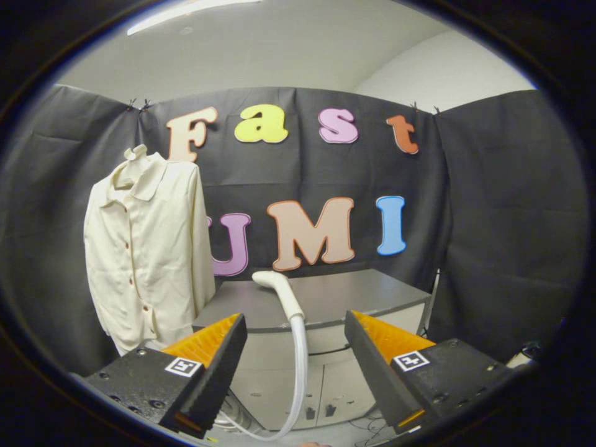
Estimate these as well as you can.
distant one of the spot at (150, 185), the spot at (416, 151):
the spot at (416, 151)
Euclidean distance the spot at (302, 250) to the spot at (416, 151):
81.9 centimetres
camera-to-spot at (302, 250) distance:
80.7 centimetres
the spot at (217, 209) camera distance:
76.1 centimetres
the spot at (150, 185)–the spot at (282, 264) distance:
59.4 centimetres
